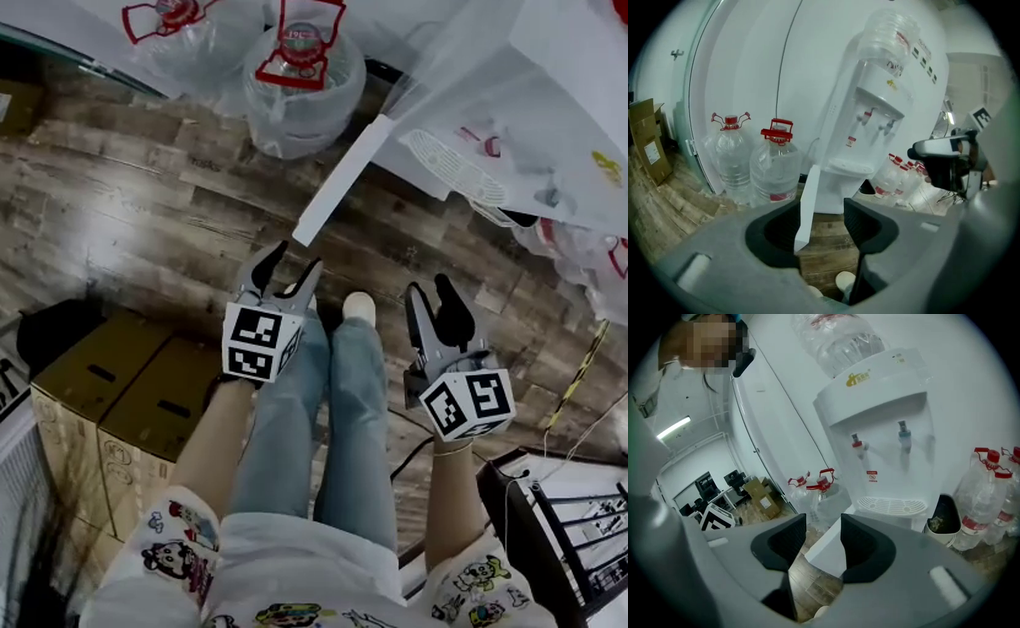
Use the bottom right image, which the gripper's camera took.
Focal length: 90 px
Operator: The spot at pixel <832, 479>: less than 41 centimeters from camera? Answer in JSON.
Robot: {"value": false}
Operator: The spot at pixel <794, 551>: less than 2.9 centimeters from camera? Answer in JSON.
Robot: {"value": false}
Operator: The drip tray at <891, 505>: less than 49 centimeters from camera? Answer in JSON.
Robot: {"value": true}
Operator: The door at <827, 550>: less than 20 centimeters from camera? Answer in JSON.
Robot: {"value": false}
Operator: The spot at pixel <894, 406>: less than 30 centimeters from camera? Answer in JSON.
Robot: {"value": true}
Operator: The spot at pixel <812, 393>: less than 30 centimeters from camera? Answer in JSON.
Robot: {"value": false}
